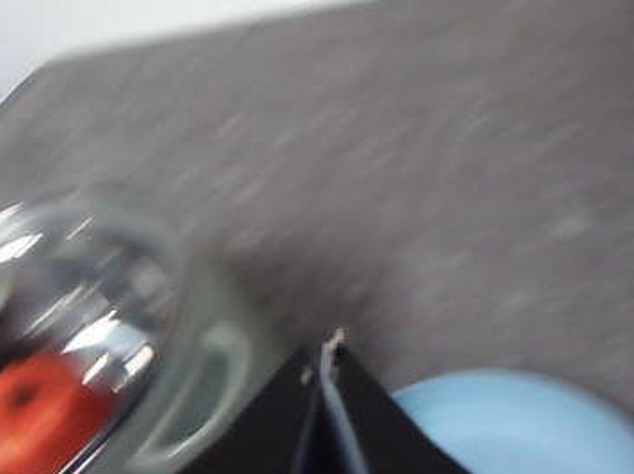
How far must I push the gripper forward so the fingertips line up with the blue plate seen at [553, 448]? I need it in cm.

20.5 centimetres

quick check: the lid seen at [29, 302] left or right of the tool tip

Left

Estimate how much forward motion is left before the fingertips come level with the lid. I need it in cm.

33.4 centimetres

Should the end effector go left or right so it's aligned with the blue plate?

Right

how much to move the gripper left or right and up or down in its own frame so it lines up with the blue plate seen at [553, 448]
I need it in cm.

11.3 centimetres right, 17.6 centimetres down

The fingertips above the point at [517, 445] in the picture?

Yes

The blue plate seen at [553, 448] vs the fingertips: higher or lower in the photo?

Lower

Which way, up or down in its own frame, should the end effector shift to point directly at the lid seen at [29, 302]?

Down

